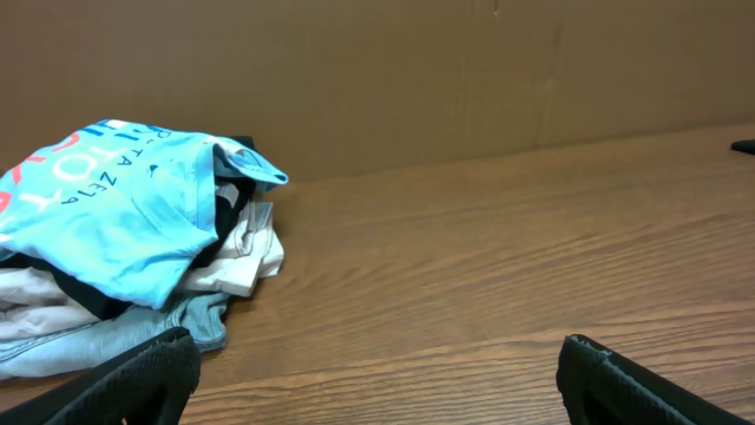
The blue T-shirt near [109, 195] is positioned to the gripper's left.
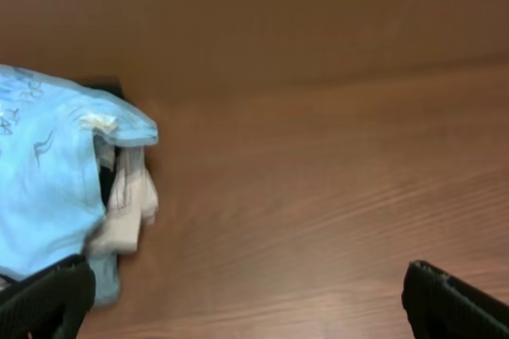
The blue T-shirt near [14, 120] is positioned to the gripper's left.
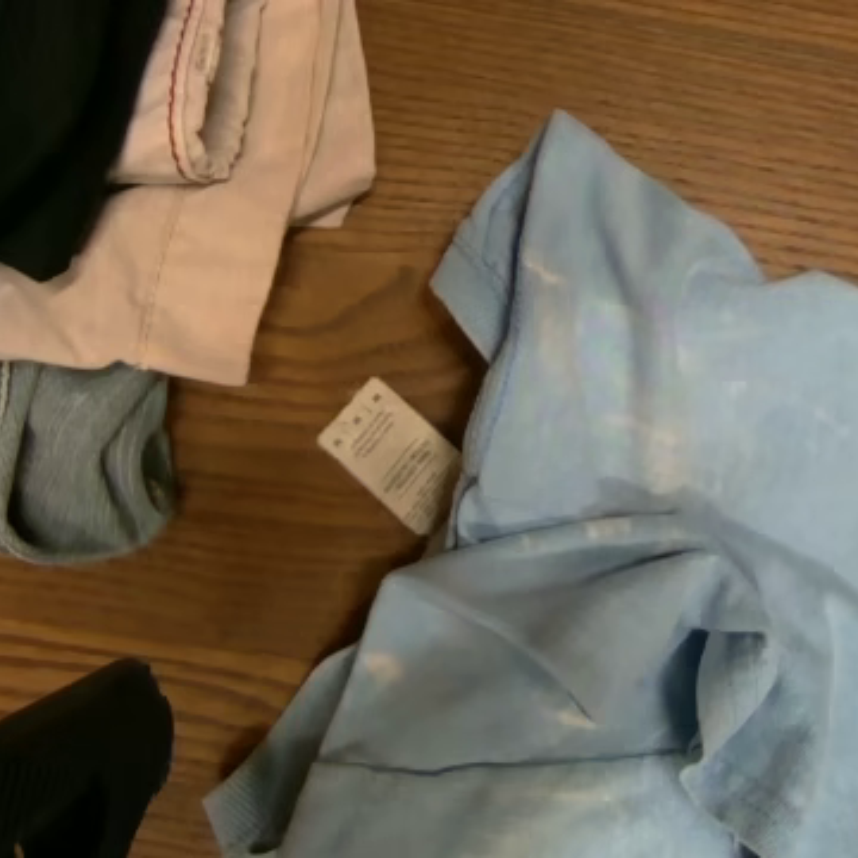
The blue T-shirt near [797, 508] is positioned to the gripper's right.
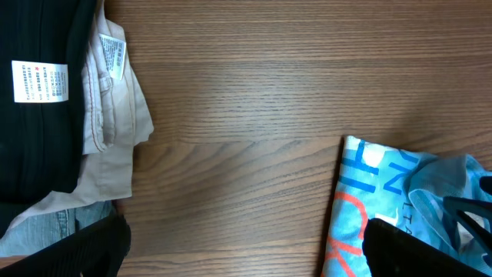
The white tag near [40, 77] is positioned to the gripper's left.
